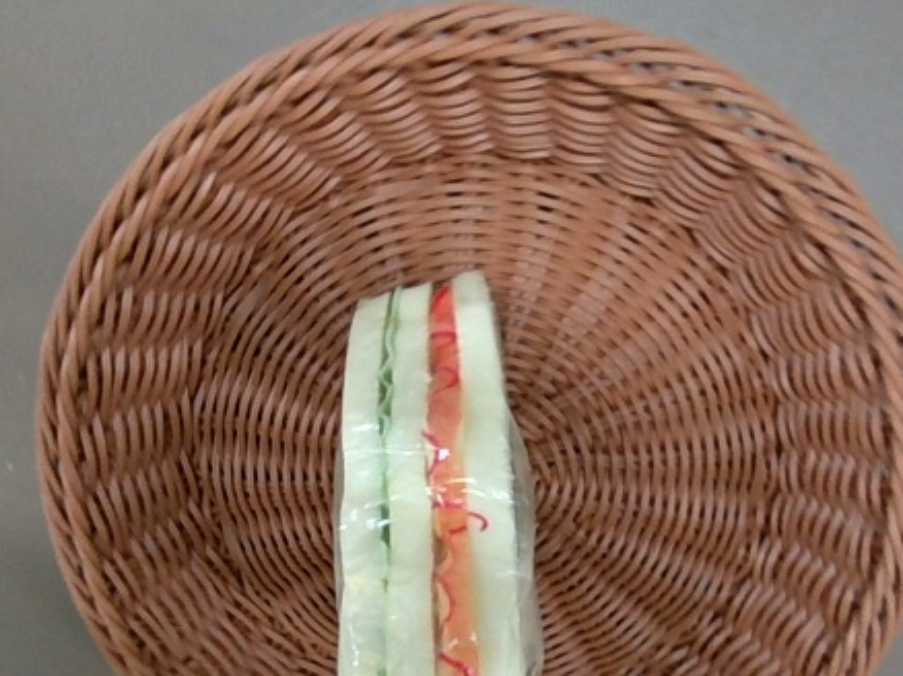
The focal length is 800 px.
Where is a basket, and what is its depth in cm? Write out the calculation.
Location: (737, 384)
Edges: (83, 617), (893, 247)
Size in the image = √((893 − 83)² + (617 − 247)²) = 891 px
Real size ≈ 29.0 cm
Depth = focal length × real size / size in the image = 800 × 29.0 / 891 = 26.0 cm
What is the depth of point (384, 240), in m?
0.28
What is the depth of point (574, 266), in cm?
27.5
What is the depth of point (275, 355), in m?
0.29
